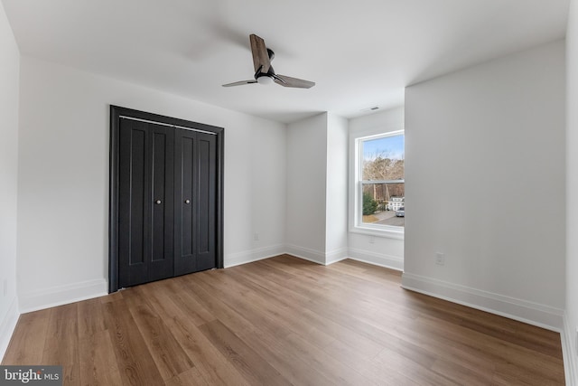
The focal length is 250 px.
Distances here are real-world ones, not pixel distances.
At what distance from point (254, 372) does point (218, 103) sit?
10.9ft

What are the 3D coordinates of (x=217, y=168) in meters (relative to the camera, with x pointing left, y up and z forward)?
(1.09, 0.37, 3.74)

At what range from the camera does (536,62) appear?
219cm

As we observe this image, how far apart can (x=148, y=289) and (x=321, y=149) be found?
310 centimetres

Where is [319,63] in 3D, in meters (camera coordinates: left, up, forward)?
(-0.31, 1.33, 2.52)

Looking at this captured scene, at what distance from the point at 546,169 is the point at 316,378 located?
2536mm

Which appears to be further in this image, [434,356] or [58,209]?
[58,209]

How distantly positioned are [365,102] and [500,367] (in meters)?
3.15

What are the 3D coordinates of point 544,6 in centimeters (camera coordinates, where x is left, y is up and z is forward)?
(-179, 131, 172)

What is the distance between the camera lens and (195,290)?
2.88 m

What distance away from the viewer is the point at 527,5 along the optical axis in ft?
5.62

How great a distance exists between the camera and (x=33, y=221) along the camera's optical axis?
239 cm

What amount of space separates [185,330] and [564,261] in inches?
126

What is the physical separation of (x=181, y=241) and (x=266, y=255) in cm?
152

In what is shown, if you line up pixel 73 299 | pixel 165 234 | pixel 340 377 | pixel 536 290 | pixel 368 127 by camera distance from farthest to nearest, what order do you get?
pixel 368 127 > pixel 165 234 > pixel 73 299 > pixel 536 290 > pixel 340 377

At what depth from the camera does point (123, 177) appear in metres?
2.89

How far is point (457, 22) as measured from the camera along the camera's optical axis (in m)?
1.88

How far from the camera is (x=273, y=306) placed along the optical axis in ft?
8.17

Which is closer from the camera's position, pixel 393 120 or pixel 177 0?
pixel 177 0

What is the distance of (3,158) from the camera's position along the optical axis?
74.4 inches

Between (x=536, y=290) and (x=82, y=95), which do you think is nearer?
(x=536, y=290)

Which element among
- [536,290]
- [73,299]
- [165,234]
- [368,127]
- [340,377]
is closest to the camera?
[340,377]

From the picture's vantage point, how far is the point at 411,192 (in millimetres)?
2955
